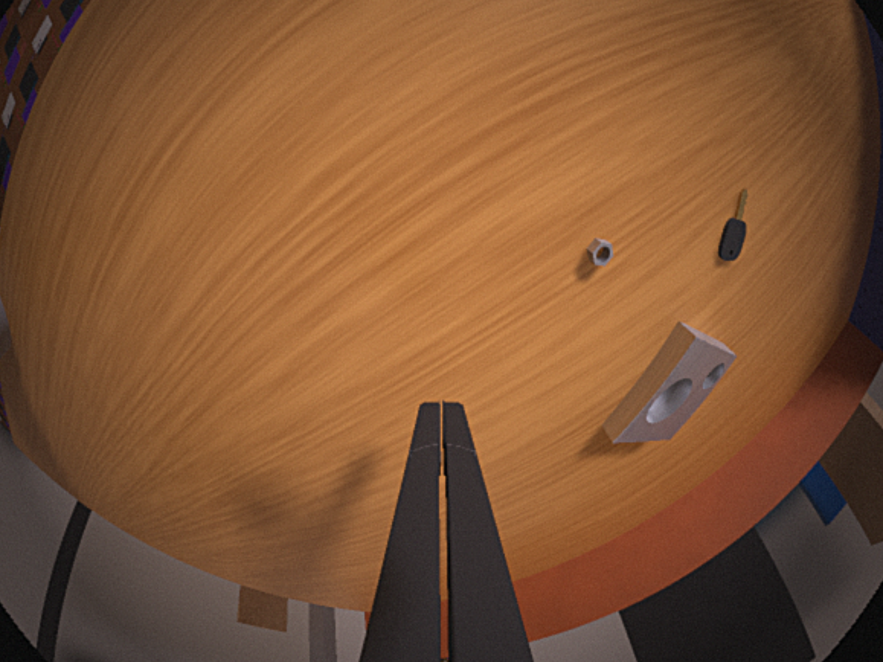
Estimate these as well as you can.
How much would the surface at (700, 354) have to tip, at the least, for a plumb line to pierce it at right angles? ~0 degrees
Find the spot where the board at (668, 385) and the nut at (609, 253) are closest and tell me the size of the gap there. ~0.081 metres
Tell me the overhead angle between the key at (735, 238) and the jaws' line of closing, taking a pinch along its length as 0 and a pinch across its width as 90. ~90 degrees
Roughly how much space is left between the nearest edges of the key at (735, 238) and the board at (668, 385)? ~0.045 metres
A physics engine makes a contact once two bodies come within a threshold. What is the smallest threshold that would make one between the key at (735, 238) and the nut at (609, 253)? ~0.085 metres
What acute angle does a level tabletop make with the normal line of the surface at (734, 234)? ~88 degrees
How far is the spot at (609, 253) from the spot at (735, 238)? ~0.101 metres
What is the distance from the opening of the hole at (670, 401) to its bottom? ~0.011 metres
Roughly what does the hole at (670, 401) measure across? ~0.039 metres
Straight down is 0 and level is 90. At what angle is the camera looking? ~36 degrees
